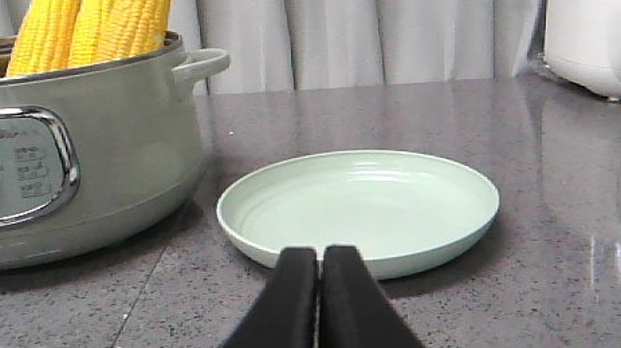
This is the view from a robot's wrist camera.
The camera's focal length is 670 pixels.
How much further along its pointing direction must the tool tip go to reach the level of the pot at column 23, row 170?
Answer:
It's 0.269 m.
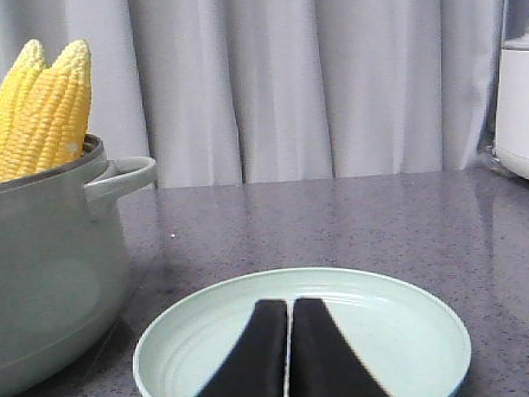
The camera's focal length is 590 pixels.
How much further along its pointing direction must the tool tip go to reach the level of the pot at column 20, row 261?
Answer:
It's 0.190 m.
